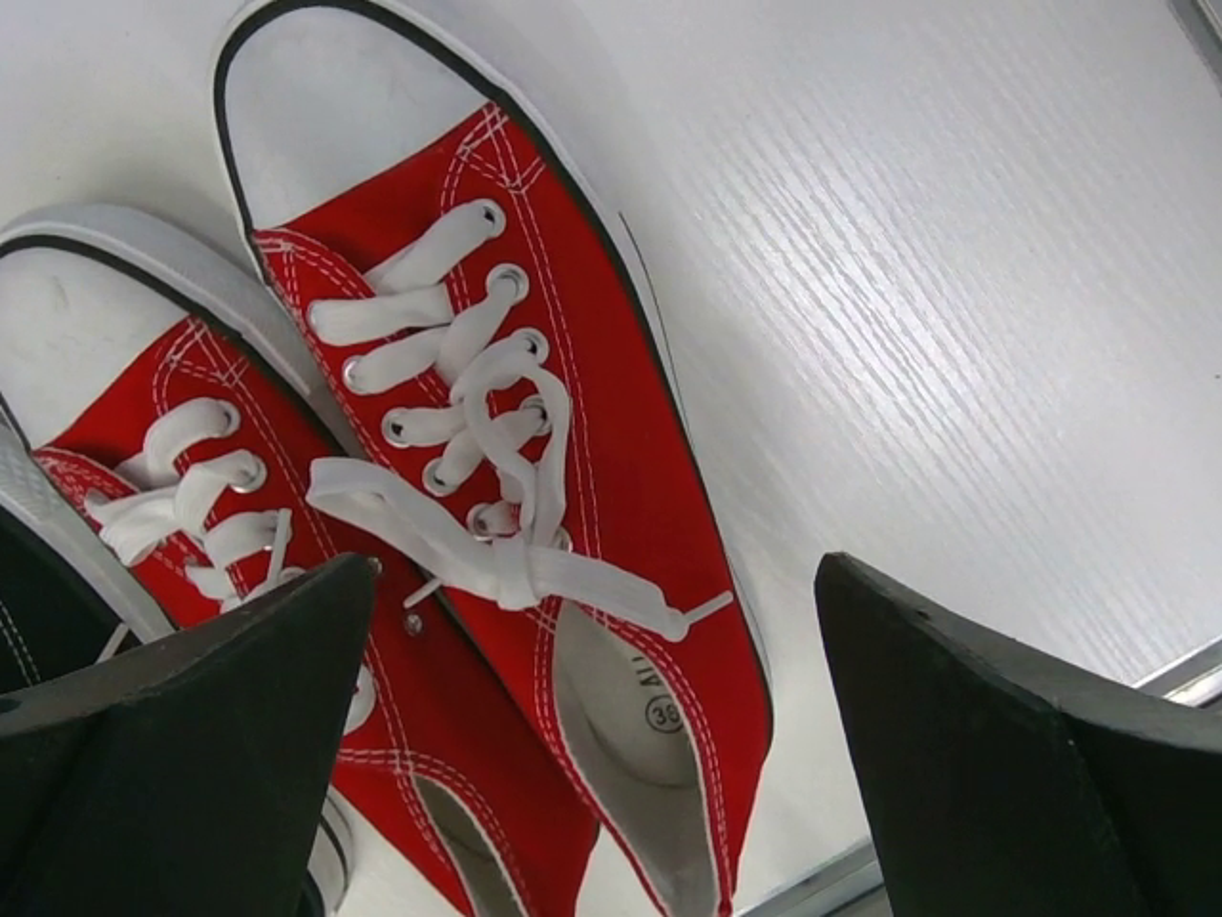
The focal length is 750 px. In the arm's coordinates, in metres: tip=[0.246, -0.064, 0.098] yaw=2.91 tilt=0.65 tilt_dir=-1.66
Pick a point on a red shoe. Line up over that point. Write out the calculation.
Red shoe: pixel (405, 201)
Where the gripper would land: (605, 526)
Offset right in the image ≈ -0.049 m
Offset up in the image ≈ 0.073 m
Image right, in the arm's axes = (cos(yaw), sin(yaw)) = (cos(2.91), sin(2.91)) = (-0.973, 0.230)
Image up, in the arm's axes = (-sin(yaw), cos(yaw)) = (-0.230, -0.973)
Move = offset right * image right + offset up * image up = -0.049 * (-0.973, 0.230) + 0.073 * (-0.230, -0.973) = (0.031, -0.082) m
Goal = tip + move = (0.246, -0.064) + (0.031, -0.082) = (0.277, -0.146) m
Distance to move = sqrt(0.031^2 + (-0.082)^2) = 0.088 m
Lined up already (within 0.02 m)? 0.088 >= 0.02, so no
